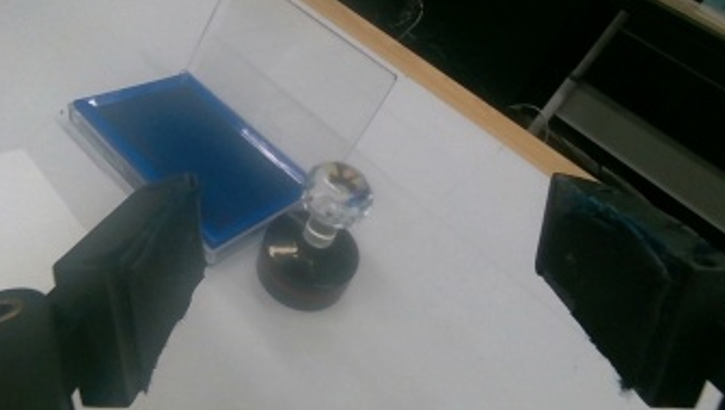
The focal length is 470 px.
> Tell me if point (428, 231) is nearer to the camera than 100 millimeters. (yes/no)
No
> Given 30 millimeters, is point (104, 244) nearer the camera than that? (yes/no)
No
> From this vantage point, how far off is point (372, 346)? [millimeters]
Close to 248 millimeters.
